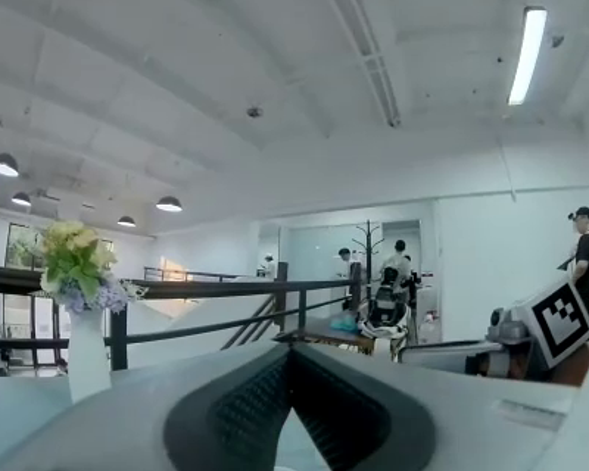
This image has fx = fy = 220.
**The surface at <255, 125> or the surface at <433, 196>, farther from camera? Reply in plain English.**
That would be the surface at <255, 125>.

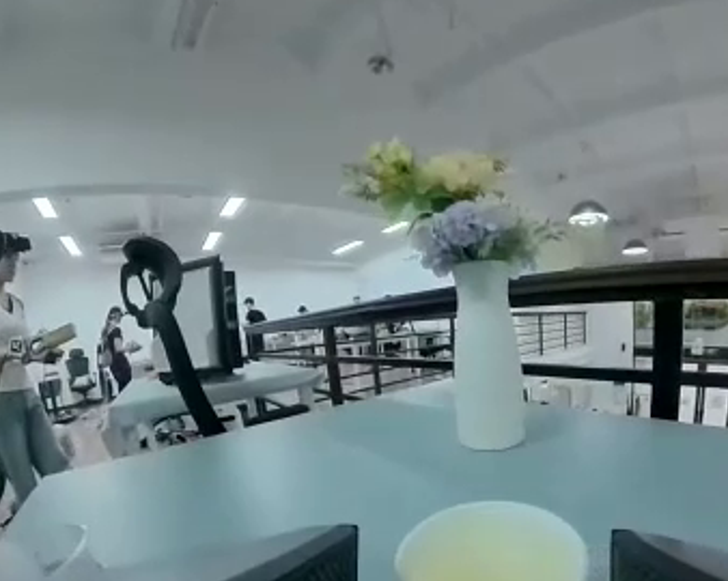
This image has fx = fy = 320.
**The vase at <487, 384> or the surface at <580, 97>, farther from camera? Reply in plain English.**
That would be the surface at <580, 97>.

